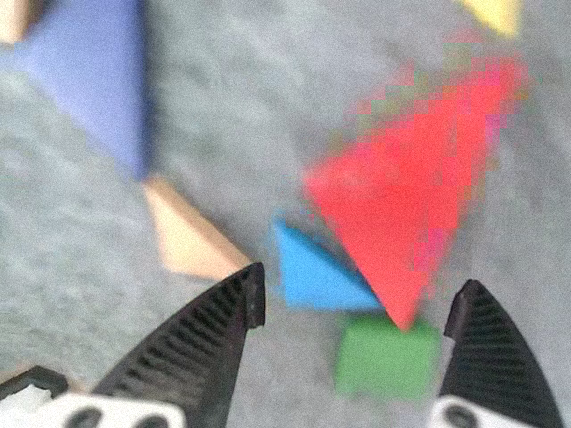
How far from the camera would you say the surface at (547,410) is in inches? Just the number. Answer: 2.9
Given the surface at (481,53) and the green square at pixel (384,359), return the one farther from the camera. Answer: green square at pixel (384,359)
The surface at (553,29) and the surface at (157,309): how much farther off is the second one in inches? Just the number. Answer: 2.0
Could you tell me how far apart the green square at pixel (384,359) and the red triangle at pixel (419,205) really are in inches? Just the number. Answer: 2.6
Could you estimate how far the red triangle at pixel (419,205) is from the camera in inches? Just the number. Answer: 5.2
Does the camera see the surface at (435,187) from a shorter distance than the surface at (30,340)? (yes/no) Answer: Yes
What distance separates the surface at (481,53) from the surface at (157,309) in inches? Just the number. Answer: 5.7
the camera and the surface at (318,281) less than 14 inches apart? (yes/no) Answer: Yes
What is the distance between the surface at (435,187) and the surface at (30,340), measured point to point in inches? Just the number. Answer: 7.0
